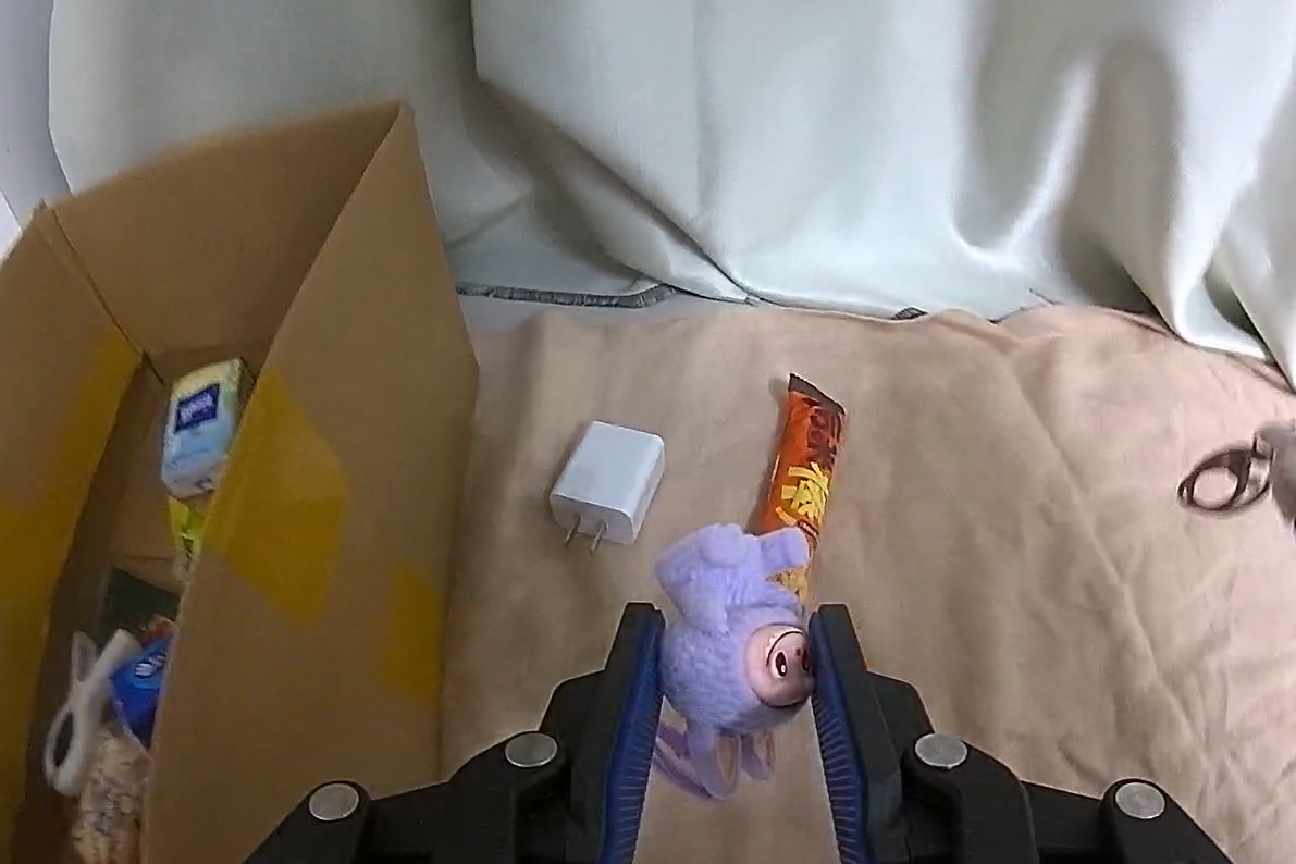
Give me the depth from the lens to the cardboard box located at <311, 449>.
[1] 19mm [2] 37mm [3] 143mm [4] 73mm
3
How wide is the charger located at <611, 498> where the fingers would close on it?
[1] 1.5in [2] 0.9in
1
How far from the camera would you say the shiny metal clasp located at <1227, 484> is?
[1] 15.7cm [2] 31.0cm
2
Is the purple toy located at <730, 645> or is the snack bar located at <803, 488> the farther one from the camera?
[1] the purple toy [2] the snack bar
2
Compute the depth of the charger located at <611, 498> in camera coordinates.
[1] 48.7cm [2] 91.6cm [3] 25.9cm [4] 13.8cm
3
